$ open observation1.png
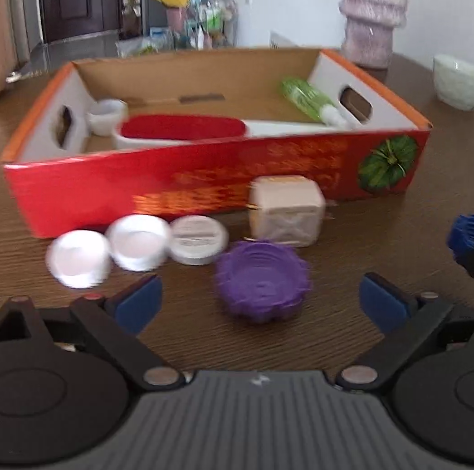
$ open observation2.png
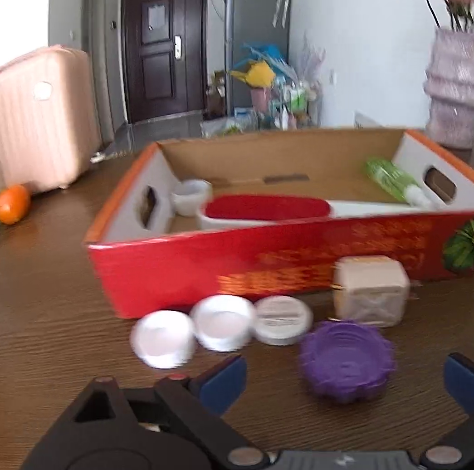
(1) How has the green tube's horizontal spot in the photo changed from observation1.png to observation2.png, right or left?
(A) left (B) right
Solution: B
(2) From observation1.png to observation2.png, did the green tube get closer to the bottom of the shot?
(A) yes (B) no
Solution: A
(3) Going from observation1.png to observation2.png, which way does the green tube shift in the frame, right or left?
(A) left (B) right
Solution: B
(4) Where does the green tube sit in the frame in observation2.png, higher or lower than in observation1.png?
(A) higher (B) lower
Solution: B
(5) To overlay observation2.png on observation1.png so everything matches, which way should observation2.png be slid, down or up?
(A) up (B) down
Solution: A
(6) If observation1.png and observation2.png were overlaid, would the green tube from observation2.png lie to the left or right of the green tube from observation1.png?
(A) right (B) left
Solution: A
